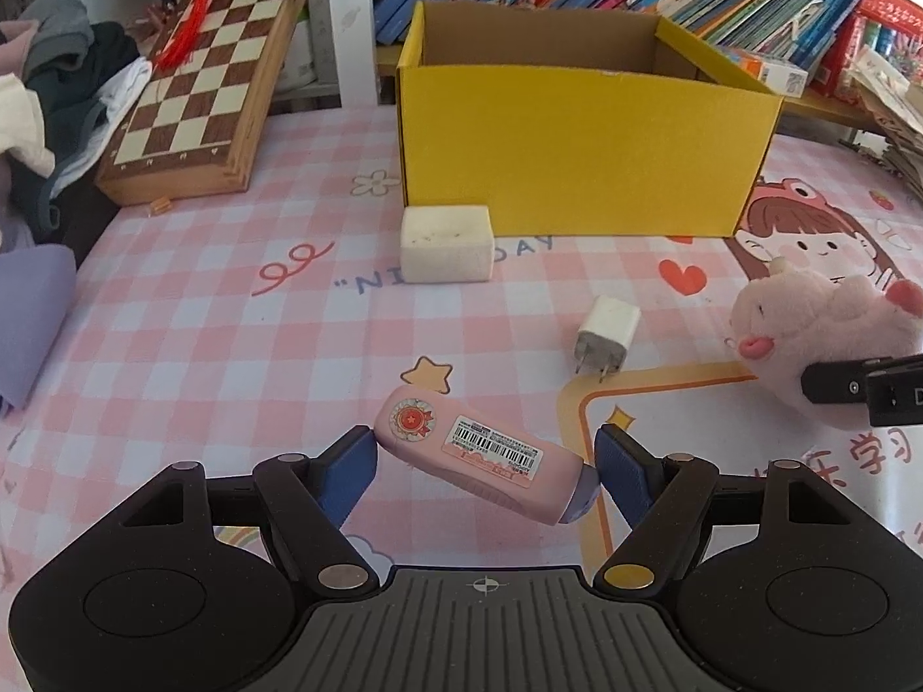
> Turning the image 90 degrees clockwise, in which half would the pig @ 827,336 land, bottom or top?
Bottom
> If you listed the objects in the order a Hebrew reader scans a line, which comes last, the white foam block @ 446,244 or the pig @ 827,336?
The white foam block
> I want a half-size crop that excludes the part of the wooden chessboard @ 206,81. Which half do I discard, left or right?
Left
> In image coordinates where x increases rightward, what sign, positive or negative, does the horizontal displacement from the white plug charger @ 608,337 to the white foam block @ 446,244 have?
Negative
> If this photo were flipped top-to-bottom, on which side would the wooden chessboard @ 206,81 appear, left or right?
Left
